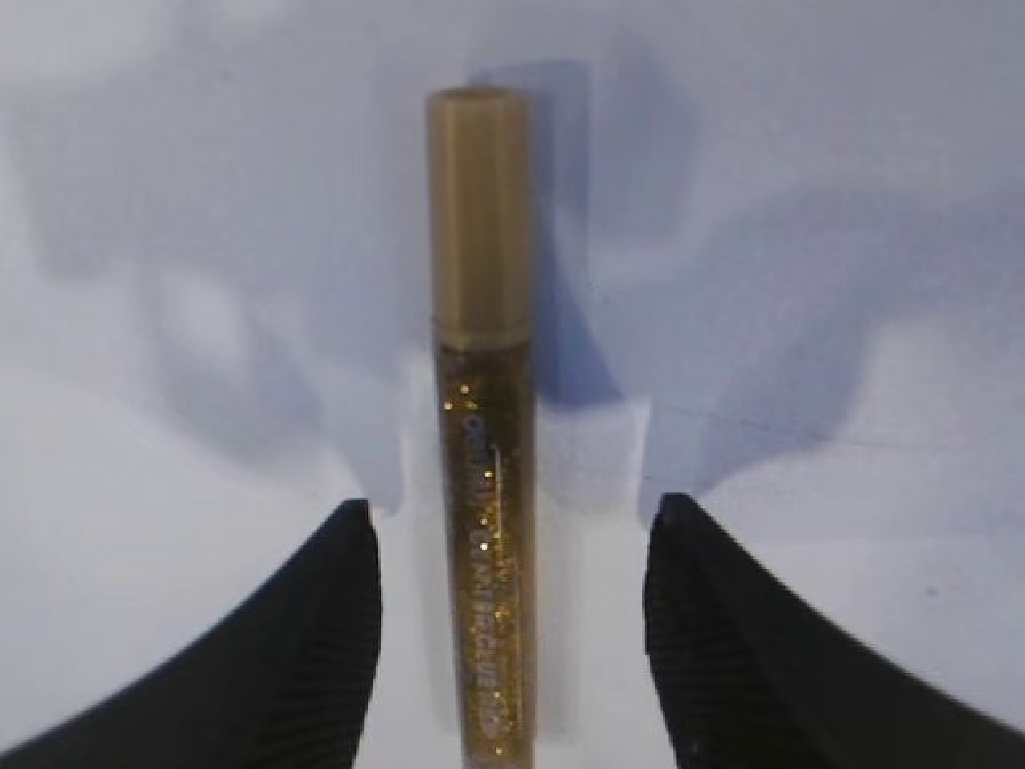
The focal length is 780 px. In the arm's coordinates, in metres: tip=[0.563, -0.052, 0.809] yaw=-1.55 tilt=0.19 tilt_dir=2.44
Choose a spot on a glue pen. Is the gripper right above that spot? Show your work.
Glue pen: pixel (484, 465)
Going straight down, the gripper lands at: (508, 518)
Gap right in the picture ≈ -0.004 m
Gap up in the picture ≈ 0.011 m
Picture right, in the arm's axes = (cos(yaw), sin(yaw)) = (cos(-1.55), sin(-1.55)) = (0.021, -1.000)
Picture up, in the arm's axes = (-sin(yaw), cos(yaw)) = (1.000, 0.021)
Move = gap right × picture right + gap up × picture up = -0.004 × (0.021, -1.000) + 0.011 × (1.000, 0.021) = (0.011, 0.004) m
New position = tip + move = (0.563, -0.052) + (0.011, 0.004) = (0.574, -0.048) m
Distance to move = √(0.011² + 0.004²) = 0.012 m
Lined up (within 0.02 m)? 0.012 < 0.02, so yes
